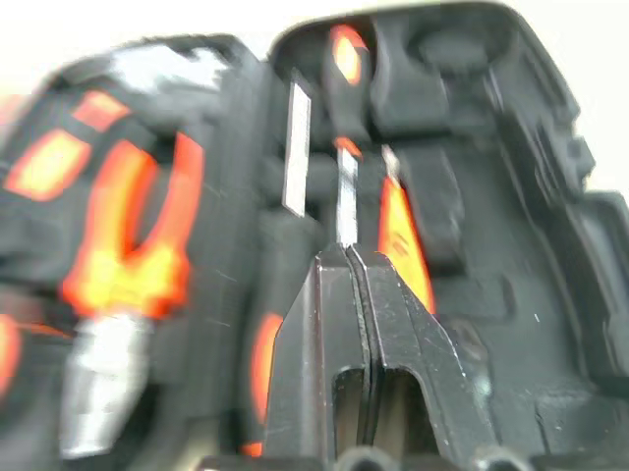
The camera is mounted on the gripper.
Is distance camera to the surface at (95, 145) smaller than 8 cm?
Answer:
No
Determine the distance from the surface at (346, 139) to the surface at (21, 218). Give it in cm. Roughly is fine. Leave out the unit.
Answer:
16
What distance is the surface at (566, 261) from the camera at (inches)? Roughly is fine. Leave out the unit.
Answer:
6
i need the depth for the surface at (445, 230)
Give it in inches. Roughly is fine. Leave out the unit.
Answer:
6
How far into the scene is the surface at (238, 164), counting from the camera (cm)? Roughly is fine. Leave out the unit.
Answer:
18
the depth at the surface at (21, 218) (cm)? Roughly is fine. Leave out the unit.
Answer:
18
